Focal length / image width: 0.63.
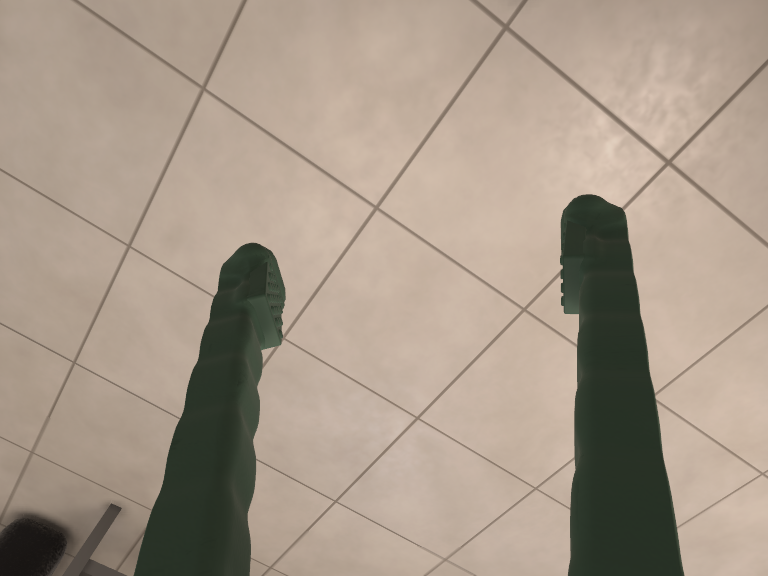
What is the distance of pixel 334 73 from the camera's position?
3.329 ft

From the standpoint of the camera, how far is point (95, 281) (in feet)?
4.22

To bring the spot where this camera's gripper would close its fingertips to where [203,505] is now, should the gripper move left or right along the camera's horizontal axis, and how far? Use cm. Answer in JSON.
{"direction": "left", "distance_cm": 3.9}

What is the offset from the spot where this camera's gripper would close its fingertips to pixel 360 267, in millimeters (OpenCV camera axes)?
(-69, -38, 1038)

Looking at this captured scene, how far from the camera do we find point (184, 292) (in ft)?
4.21

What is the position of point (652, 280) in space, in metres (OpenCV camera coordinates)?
(0.640, -0.018, 1.168)

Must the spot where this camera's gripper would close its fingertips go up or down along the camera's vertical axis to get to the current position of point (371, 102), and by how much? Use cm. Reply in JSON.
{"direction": "up", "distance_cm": 37.9}

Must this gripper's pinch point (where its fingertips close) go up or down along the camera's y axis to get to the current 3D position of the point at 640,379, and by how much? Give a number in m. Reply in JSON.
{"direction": "down", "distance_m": 0.028}

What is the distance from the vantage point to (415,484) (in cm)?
153.7

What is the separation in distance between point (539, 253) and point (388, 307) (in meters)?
0.39

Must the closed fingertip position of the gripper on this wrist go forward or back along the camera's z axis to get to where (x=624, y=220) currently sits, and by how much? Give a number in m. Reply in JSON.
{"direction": "back", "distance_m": 0.030}

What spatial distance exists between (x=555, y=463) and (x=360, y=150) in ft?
3.49

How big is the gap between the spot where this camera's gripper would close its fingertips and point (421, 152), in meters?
0.95

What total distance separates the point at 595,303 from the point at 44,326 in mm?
1607

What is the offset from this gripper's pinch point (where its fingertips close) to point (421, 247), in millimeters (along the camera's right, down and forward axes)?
(79, -84, 1002)

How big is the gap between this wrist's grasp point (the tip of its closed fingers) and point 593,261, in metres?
0.06

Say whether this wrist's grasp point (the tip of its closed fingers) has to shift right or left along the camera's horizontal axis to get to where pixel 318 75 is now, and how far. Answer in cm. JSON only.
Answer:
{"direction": "left", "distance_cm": 14.7}

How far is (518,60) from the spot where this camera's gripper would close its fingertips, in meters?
0.95

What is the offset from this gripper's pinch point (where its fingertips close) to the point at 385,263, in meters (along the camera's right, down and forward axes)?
(-0.007, -0.047, 1.028)

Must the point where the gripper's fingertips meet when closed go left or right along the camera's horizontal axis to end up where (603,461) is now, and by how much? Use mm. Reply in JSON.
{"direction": "right", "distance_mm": 20}
